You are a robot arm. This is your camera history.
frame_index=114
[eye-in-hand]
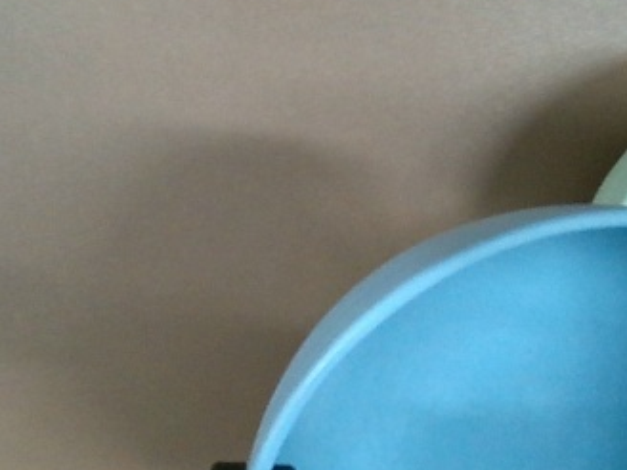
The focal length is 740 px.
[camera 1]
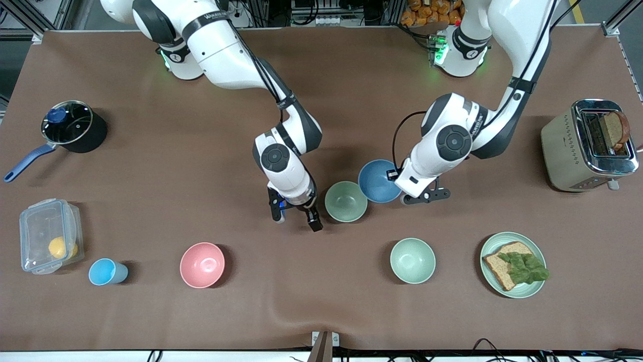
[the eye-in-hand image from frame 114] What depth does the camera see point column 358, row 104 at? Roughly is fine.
Looks like 251 mm.
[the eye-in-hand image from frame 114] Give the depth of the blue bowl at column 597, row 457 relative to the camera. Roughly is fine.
Somewhere near 184 mm.
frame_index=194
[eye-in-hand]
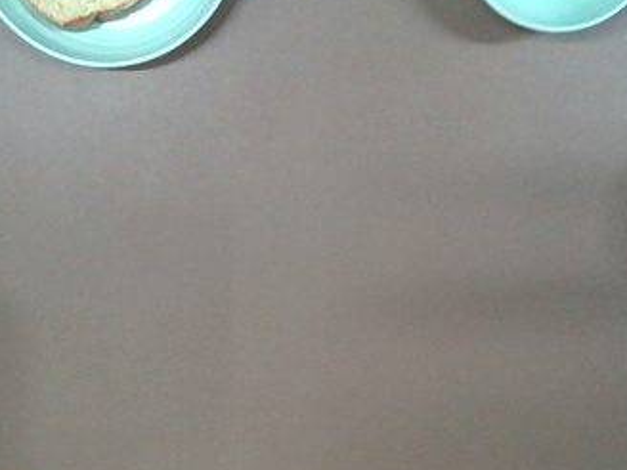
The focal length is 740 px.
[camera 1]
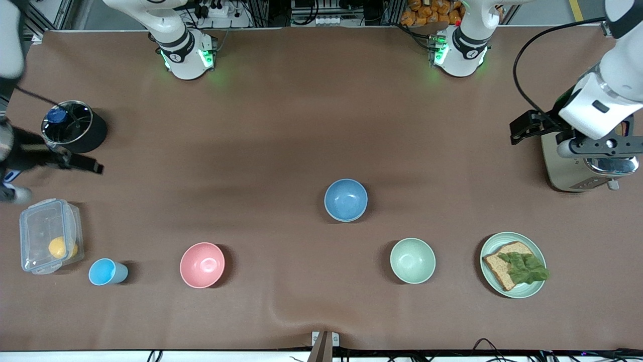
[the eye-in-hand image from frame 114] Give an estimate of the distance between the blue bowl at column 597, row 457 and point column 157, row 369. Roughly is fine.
Roughly 155 mm in a straight line.
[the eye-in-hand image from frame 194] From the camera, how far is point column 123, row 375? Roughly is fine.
Its depth is about 603 mm.
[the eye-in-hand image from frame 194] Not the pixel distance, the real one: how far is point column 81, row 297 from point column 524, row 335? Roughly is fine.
The distance is about 358 mm.
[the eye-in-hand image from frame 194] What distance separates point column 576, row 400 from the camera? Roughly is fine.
That's 603 mm.
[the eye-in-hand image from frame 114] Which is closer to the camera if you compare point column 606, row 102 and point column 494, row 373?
It's point column 494, row 373.
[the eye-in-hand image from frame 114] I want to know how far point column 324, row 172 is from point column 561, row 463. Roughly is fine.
The distance is about 121 mm.
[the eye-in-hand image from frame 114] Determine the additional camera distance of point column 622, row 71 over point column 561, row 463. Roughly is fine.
Something like 68 mm.
